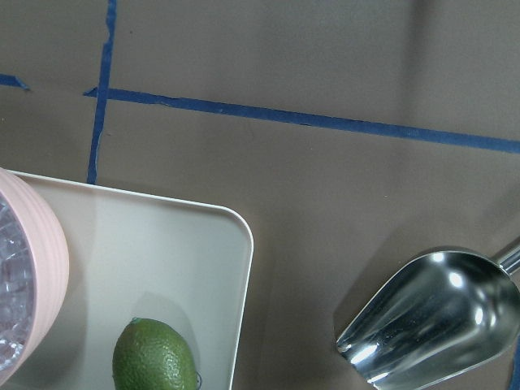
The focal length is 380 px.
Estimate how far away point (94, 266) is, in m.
0.36
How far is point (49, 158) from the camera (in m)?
0.36
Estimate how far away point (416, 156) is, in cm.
32.2
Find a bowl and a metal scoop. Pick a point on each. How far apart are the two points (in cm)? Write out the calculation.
Bowl: at (33, 244), depth ~ 26.7 cm
Metal scoop: at (444, 316), depth ~ 29.8 cm
Difference across the image ~ 31.4 cm
Depth difference = 29.8 - 26.7 = 3.1 cm
Distance = sqrt(difference across the image**2 + depth difference**2) = sqrt(31.4**2 + 3.1**2) = 31.6 cm
